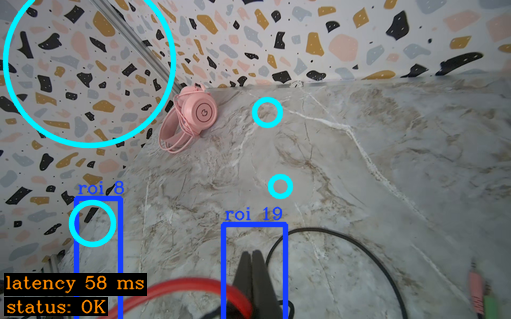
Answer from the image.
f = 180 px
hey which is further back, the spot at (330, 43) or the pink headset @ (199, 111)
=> As for the spot at (330, 43) and the pink headset @ (199, 111), the farther away is the pink headset @ (199, 111).
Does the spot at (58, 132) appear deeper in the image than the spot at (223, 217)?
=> yes
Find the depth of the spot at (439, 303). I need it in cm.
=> The camera depth at the spot at (439, 303) is 19 cm.
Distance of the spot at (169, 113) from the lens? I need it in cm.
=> The spot at (169, 113) lies at roughly 62 cm from the camera.
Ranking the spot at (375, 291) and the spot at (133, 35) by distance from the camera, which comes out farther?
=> Of the spot at (375, 291) and the spot at (133, 35), the one farther from the camera is the spot at (133, 35).
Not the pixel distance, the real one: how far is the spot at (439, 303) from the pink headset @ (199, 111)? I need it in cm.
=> The 3D distance between the spot at (439, 303) and the pink headset @ (199, 111) comes to 54 cm.
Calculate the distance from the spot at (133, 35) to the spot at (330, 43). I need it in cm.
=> Measured in 3D, the distance from the spot at (133, 35) to the spot at (330, 43) is 69 cm.
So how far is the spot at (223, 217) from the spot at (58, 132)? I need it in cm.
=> The straight-line distance between the spot at (223, 217) and the spot at (58, 132) is 63 cm.
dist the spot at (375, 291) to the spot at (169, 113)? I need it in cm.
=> Between the spot at (375, 291) and the spot at (169, 113), the distance is 66 cm.
